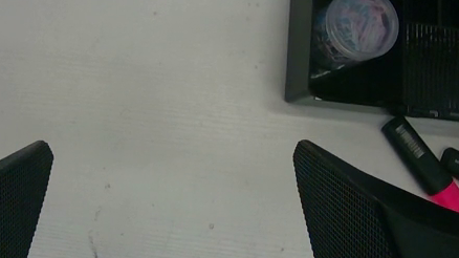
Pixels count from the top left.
> Would a 10 centimetres advance of the TCP along its approach vector fall short of the black tray @ (450, 67)?
yep
> how much do we shift the wrist sideways to center the fingers on the black tray @ (450, 67)
Round it. Write numbers in words.
twenty-four centimetres to the right
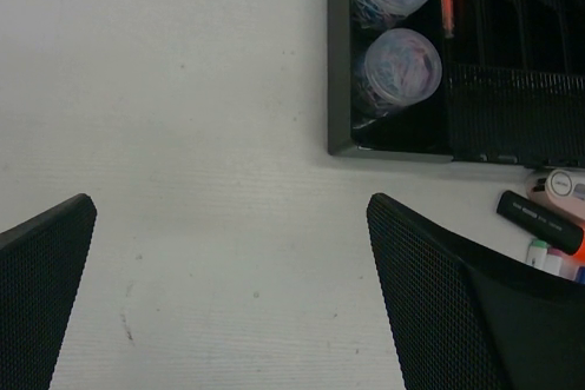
> Would a 44 centimetres advance of the TCP along its approach vector fall short of the black tray @ (527, 97)?
nope
> how much do we shift the wrist sideways to center the fingers on the black tray @ (527, 97)
Round it. Write numbers in words.
twenty-six centimetres to the right
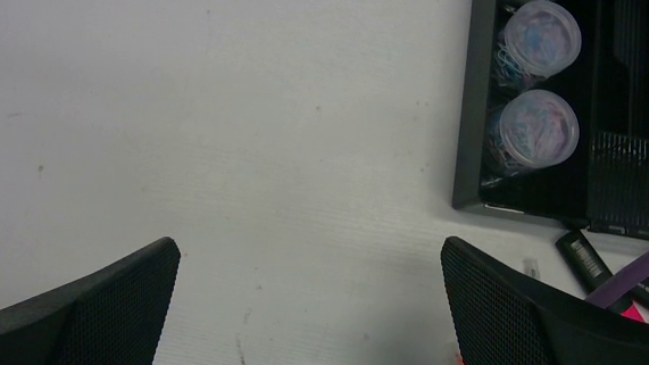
> Would a 10 centimetres advance of the TCP along its approach vector fall short of the black tray @ (621, 187)?
yep
> how much do we shift the wrist sideways to center the fingers on the black tray @ (621, 187)
Round it. Write numbers in words.
twenty-five centimetres to the right
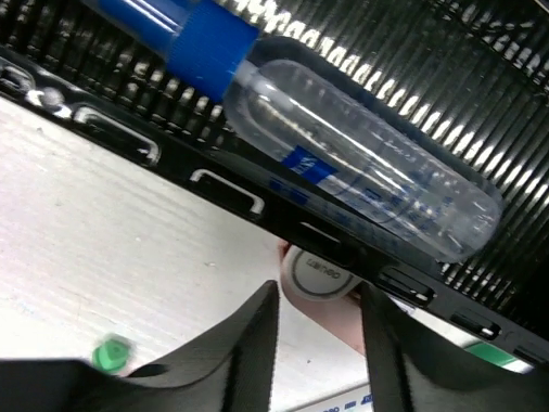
> how much do we shift the wrist sideways to center the fingers on the green-capped marker @ (111, 356)
Round it. Write numbers in words.
eight centimetres to the left
